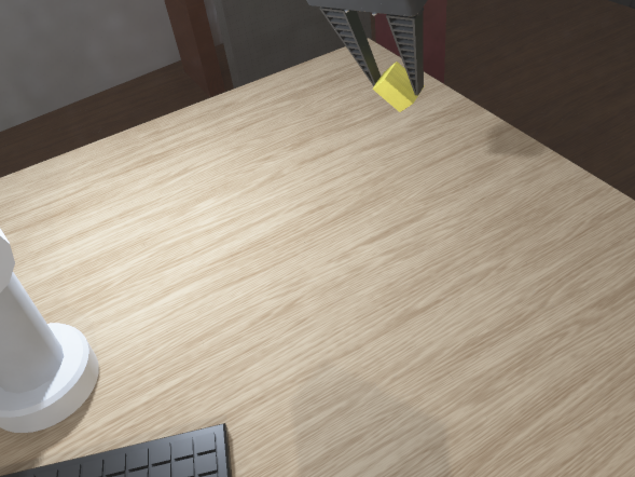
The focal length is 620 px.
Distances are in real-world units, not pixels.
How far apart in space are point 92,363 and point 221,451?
6.52 inches

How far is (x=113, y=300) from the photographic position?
692 millimetres

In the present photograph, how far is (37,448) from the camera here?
569 mm

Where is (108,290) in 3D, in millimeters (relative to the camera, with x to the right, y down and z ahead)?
(-232, 58, 704)

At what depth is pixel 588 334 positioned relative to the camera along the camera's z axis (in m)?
0.588

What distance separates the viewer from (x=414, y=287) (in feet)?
2.151

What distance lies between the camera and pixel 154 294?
2.270ft

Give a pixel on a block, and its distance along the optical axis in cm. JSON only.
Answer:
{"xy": [396, 87], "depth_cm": 69.5}

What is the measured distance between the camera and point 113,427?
57.5 centimetres

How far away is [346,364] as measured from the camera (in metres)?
0.596

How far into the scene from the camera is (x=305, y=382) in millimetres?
586

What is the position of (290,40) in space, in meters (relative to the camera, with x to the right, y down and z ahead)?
(-0.107, -0.797, 2.528)

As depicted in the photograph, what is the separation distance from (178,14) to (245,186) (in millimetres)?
2179
